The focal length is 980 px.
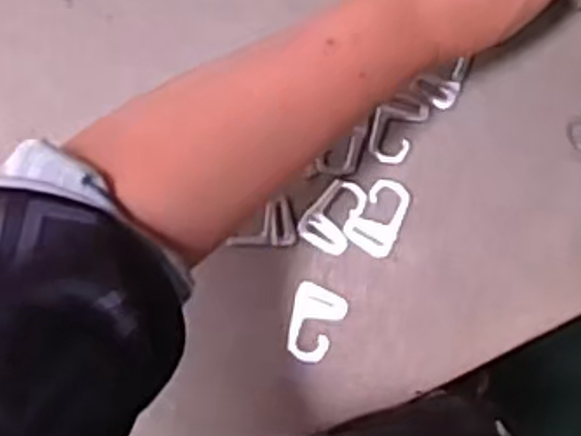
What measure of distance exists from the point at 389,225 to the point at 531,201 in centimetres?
8.4

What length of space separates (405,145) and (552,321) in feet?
0.44

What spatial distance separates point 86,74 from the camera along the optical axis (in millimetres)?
615

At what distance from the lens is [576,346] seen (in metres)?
1.34

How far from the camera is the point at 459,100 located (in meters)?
0.58

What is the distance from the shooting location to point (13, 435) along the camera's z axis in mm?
306

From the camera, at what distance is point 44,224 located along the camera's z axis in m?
0.37

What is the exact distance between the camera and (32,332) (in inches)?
13.39

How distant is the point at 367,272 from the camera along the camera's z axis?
57.8 centimetres

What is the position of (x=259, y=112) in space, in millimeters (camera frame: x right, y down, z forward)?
(-13, -47, 442)

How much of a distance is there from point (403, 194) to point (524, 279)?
87 millimetres

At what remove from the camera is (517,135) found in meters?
0.57

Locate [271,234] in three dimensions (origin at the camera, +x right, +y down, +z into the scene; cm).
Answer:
(-1.0, 1.0, 58.5)

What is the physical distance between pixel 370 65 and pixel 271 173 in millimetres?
71

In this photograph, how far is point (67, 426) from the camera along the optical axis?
32.0cm

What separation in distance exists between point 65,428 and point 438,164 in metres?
0.32

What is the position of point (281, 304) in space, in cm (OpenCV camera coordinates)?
(-0.4, 5.1, 58.4)
